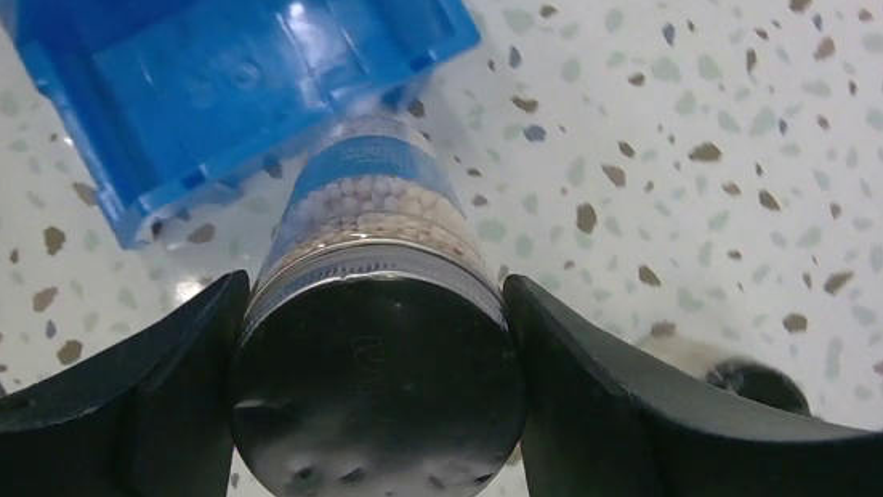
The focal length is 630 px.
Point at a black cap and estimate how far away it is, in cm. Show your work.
Location: (377, 388)
Opposite edges: (231, 402), (524, 402)
Size in the image = 524 − 231 = 293 px
Real size ≈ 5.5 cm
Distance from the camera = focal length × real size / size in the image = 630 × 5.5 / 293 = 11.8 cm
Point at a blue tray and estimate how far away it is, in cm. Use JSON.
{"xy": [209, 2], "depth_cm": 44.2}
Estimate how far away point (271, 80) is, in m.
0.443
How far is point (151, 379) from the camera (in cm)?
8.8
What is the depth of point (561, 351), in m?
0.098
